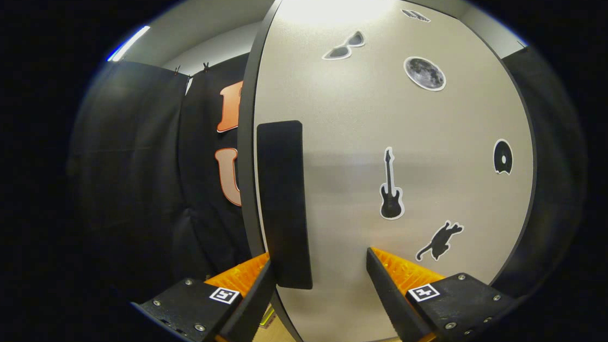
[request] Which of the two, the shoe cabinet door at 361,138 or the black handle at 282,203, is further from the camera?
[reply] shoe cabinet door
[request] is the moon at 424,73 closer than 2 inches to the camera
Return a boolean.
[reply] False
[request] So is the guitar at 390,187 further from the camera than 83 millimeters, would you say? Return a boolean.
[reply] True
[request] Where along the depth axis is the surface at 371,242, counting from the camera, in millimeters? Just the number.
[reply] 130
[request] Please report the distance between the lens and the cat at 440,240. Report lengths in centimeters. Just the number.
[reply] 12
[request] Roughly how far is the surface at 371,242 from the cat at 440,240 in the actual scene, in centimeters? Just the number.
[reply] 7
